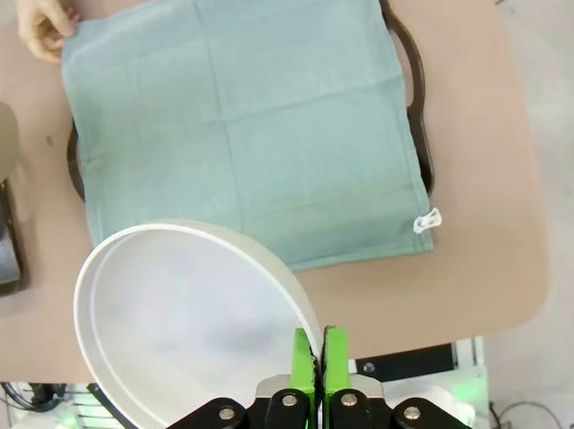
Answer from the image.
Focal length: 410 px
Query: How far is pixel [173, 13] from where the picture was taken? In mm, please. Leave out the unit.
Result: 429
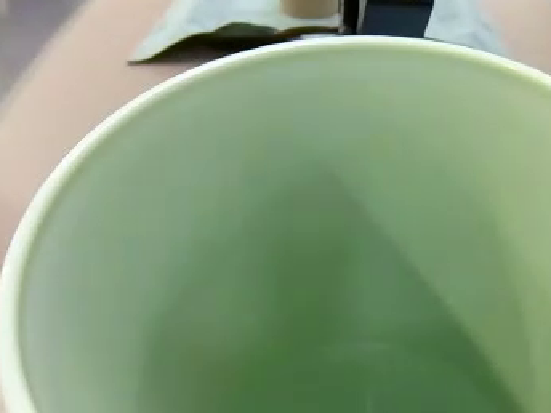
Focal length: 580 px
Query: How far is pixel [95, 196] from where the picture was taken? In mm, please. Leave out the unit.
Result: 110
